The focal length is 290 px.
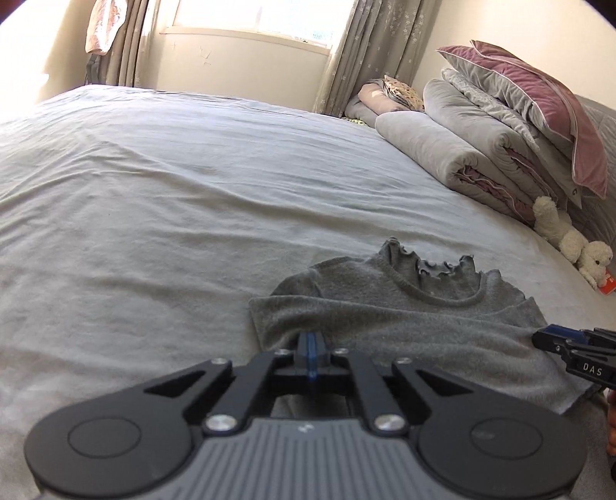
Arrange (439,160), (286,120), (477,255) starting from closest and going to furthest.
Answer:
(477,255) → (439,160) → (286,120)

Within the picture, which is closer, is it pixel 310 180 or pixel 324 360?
pixel 324 360

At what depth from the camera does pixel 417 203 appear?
0.442m

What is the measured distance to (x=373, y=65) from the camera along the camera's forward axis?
1800 mm

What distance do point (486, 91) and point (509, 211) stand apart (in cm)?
42.3

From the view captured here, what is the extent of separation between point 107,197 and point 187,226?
0.338 ft

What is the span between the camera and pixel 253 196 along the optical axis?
287 millimetres

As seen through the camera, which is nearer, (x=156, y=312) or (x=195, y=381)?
(x=195, y=381)

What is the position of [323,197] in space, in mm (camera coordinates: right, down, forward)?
(22, -91, 346)

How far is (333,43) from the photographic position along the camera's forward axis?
170.1cm

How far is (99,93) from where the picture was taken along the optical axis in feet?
2.495

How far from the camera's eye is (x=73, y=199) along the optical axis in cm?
20.6

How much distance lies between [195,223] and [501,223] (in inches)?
25.07

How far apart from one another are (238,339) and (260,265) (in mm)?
70

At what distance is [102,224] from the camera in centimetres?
19.3

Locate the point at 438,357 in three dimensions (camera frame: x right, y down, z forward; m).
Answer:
(0.085, 0.055, 0.164)

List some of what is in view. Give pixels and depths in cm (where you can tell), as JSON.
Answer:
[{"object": "pink pillow", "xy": [539, 80]}, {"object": "grey bed sheet", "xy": [153, 200], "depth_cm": 24.0}, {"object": "white plush toy", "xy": [569, 242]}]

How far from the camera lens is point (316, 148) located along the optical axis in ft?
1.864
